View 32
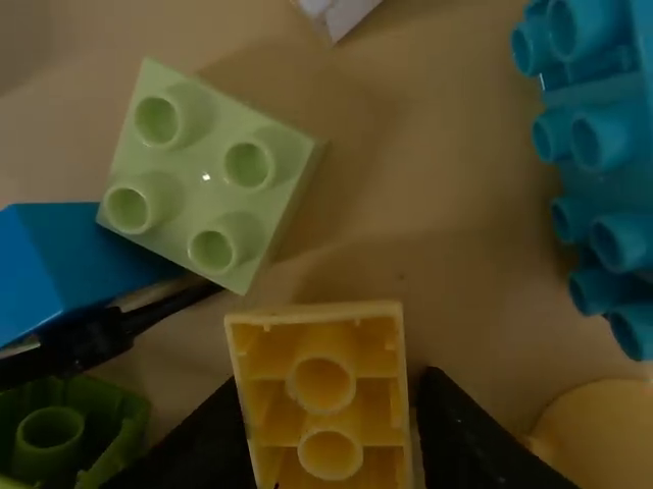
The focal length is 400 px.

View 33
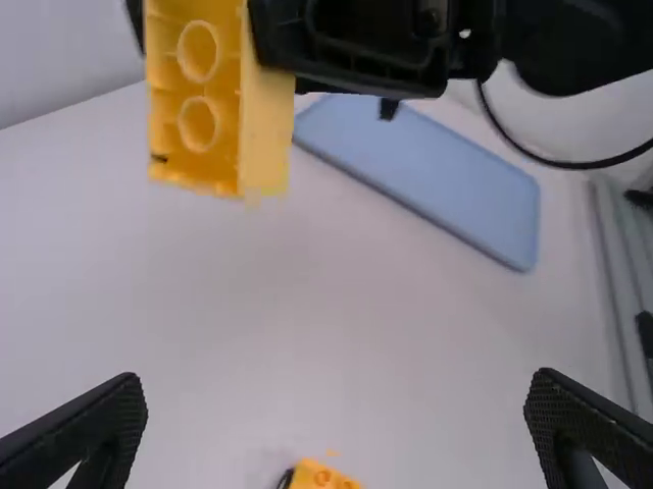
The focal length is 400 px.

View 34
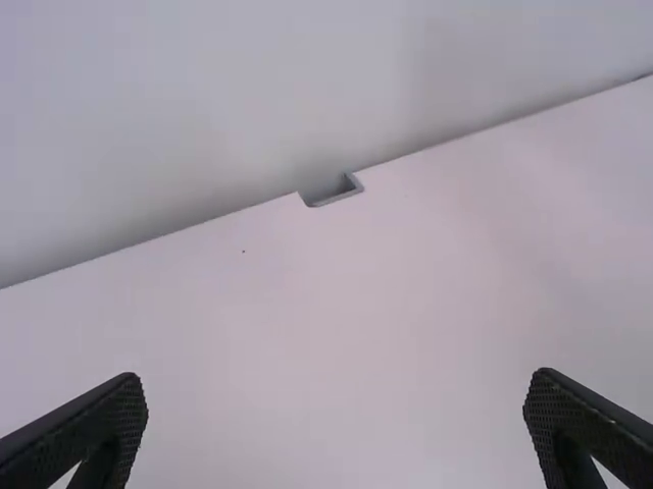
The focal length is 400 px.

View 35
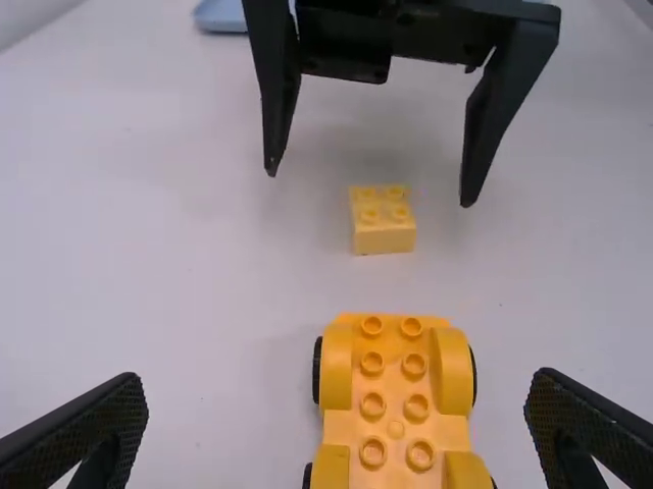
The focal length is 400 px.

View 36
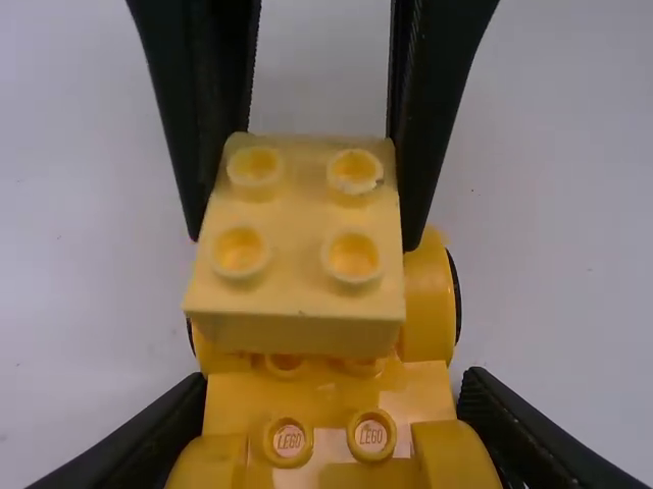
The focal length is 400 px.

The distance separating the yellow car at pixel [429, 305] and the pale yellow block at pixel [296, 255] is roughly 3.4 cm.
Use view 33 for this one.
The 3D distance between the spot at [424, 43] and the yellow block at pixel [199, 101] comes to 7.5 cm.
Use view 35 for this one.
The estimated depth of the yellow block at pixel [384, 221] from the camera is 20.7 cm.
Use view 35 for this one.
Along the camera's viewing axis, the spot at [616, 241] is 22.2 cm out.
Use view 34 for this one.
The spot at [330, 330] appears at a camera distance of 32.2 cm.
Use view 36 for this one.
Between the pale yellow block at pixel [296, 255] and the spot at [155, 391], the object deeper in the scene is the spot at [155, 391].
